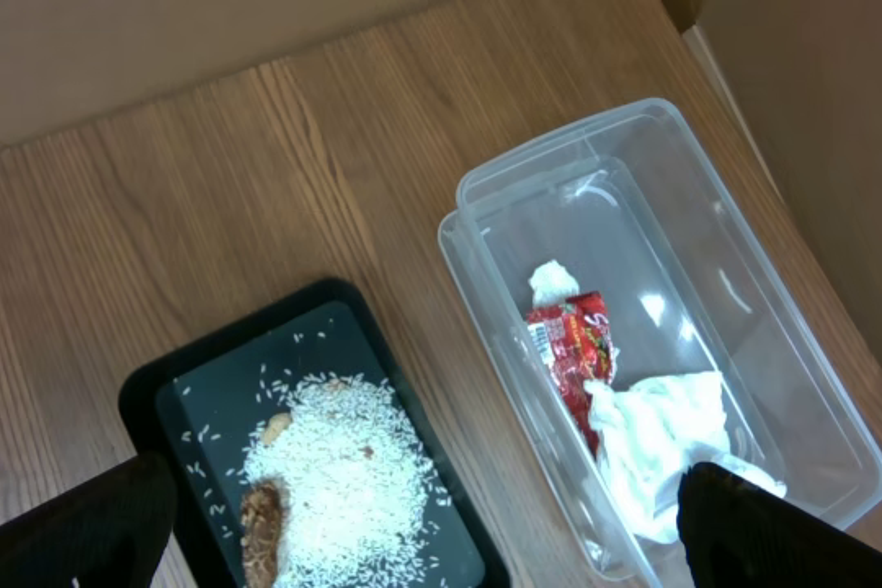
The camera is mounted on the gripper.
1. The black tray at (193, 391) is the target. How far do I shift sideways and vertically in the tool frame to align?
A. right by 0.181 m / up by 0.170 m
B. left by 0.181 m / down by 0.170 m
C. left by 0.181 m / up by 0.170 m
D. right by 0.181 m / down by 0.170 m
B.
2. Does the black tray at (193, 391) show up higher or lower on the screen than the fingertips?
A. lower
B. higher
B.
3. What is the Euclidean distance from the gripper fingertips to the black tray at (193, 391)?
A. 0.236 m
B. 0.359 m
B.
